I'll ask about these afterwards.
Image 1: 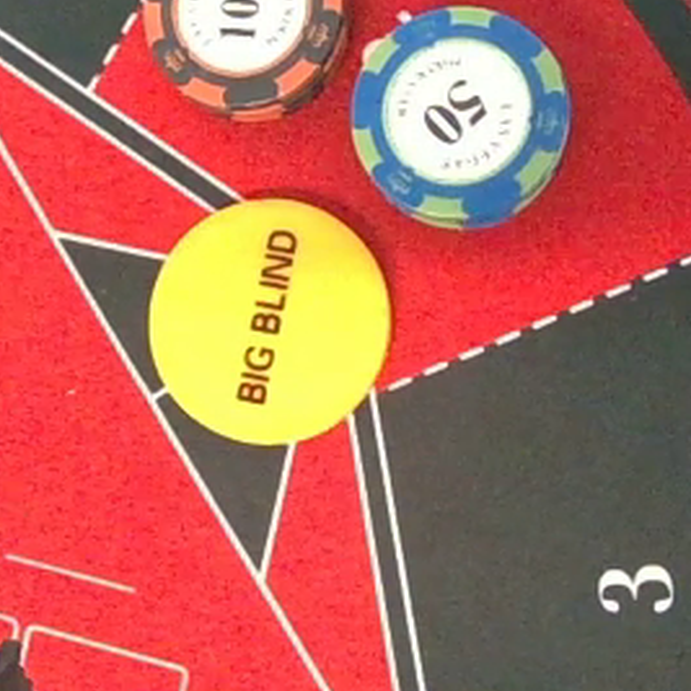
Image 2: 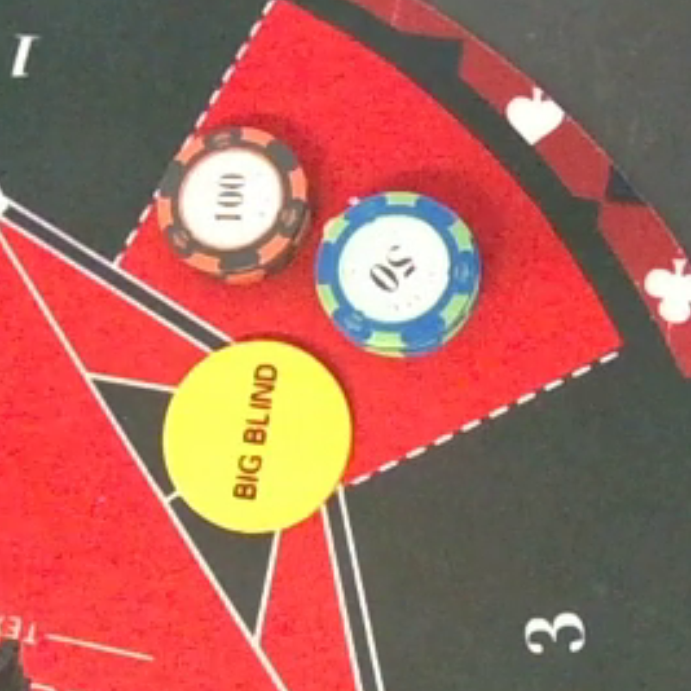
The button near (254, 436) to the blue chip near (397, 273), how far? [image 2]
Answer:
Approx. 2.1 inches
